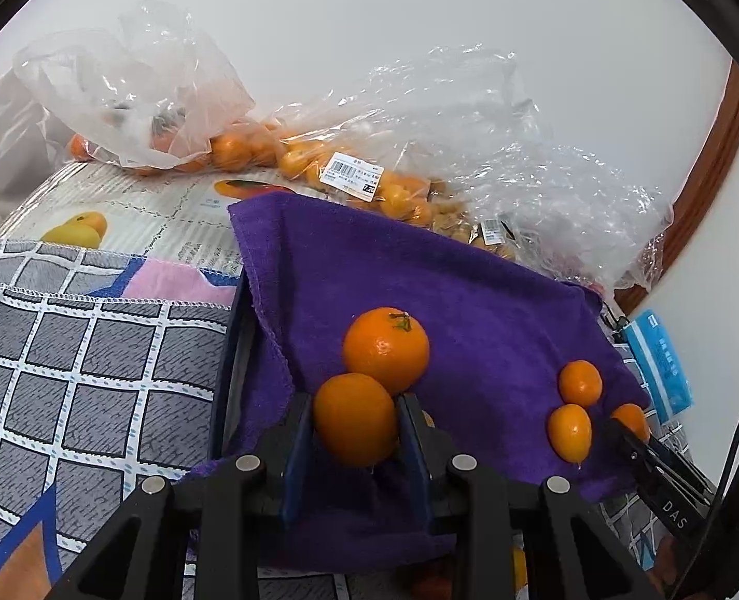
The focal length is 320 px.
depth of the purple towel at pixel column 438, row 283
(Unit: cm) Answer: 25.3 centimeters.
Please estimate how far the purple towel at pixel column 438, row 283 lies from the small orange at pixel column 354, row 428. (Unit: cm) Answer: 17.3 centimeters.
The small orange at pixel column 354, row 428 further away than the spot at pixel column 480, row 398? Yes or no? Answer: No.
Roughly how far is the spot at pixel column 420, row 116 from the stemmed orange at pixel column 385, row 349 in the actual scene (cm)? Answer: 26.7 centimeters.
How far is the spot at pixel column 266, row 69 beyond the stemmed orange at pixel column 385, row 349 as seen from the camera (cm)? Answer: 13.8 centimeters.
